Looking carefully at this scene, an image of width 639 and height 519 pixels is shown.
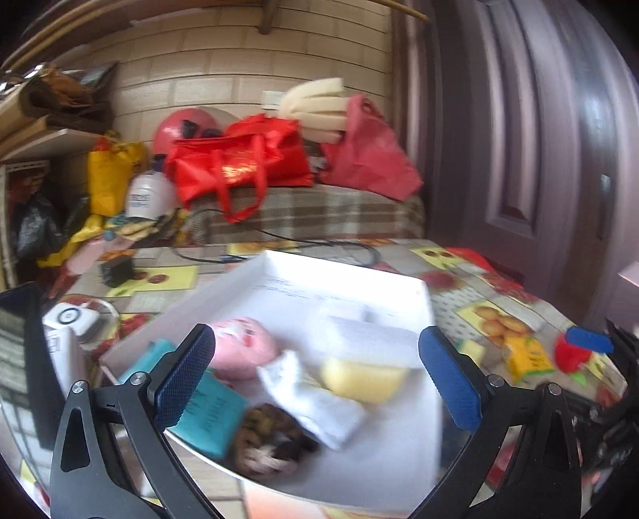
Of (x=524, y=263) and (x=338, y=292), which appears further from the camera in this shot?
(x=524, y=263)

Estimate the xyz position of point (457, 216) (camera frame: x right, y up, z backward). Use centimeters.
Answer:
(52.5, 16.8, -80.3)

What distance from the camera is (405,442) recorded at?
0.139 metres

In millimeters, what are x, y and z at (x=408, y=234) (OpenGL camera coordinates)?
(295, 87, -746)

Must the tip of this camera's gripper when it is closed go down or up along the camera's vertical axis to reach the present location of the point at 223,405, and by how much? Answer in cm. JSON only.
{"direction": "down", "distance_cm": 5.8}

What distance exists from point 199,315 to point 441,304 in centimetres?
34.1

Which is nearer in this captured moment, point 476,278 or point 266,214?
point 476,278

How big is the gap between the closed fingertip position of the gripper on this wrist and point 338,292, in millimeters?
227

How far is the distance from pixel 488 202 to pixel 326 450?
88.5 centimetres

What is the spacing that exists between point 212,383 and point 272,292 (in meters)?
0.205

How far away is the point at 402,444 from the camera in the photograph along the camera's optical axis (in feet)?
0.449

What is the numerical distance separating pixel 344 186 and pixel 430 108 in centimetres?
45.8

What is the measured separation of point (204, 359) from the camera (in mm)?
94

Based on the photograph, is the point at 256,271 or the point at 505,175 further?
the point at 505,175

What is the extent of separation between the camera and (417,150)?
2.576ft

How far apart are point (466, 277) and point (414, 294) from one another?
0.203 metres

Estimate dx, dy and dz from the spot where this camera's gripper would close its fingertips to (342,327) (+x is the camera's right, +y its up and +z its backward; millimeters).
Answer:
(21, -19, -62)

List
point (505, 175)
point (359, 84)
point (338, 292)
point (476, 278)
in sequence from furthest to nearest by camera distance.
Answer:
point (359, 84), point (505, 175), point (476, 278), point (338, 292)

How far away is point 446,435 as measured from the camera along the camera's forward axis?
0.140 metres

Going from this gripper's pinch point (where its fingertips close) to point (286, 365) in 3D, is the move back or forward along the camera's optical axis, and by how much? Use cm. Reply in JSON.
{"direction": "forward", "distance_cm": 3.5}

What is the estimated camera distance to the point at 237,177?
22.52 inches

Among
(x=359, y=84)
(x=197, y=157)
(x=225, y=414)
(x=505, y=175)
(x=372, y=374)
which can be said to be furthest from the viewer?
(x=359, y=84)

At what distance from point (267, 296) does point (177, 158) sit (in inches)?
19.30

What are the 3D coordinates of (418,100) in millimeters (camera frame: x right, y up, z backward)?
(380, 600, -718)

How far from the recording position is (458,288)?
394mm

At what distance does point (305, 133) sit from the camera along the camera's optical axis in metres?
0.728

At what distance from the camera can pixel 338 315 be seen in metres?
0.300
